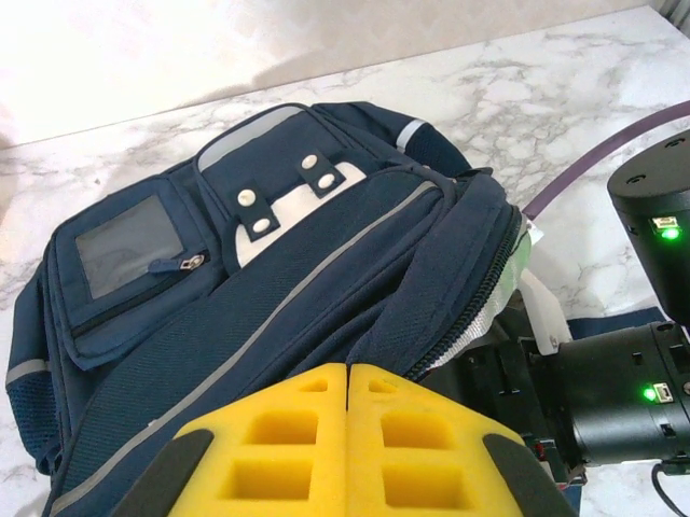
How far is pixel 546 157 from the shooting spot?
0.463 meters

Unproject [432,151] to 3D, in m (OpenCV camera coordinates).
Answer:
(0.077, -0.091, 0.363)

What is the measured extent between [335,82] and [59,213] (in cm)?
35.9

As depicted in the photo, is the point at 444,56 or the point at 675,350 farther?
the point at 444,56

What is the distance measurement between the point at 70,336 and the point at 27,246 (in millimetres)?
205

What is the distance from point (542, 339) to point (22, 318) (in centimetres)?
38.3

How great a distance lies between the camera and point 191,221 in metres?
0.359

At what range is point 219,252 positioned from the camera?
0.322 m

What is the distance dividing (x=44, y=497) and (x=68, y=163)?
0.356 meters

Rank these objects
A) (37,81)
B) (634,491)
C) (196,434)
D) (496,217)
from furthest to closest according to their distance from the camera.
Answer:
(37,81) → (634,491) → (496,217) → (196,434)

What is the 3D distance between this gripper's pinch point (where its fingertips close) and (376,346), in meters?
0.029

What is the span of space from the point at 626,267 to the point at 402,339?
0.366 metres

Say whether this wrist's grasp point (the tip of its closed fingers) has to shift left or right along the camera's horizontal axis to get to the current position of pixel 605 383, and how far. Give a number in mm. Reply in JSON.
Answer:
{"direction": "right", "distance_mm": 110}

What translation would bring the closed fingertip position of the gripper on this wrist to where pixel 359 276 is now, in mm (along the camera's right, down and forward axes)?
(6, -21, 87)

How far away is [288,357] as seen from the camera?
17.1 centimetres

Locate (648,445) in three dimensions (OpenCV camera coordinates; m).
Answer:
(0.123, 0.076, 0.169)

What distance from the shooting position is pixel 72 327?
0.305 m

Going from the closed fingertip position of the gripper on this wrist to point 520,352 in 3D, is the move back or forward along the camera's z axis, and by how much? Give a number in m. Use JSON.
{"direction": "forward", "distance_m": 0.095}

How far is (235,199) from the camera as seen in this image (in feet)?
1.179

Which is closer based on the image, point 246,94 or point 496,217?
point 496,217

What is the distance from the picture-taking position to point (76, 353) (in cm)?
28.6

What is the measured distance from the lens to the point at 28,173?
487 millimetres

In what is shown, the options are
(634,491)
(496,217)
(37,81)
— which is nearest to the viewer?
(496,217)

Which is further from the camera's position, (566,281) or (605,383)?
(566,281)

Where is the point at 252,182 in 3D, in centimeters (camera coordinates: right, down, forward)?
(-7.8, -6.4, 36.4)

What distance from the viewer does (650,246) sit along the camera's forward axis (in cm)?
14.4

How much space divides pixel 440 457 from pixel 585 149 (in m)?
0.504
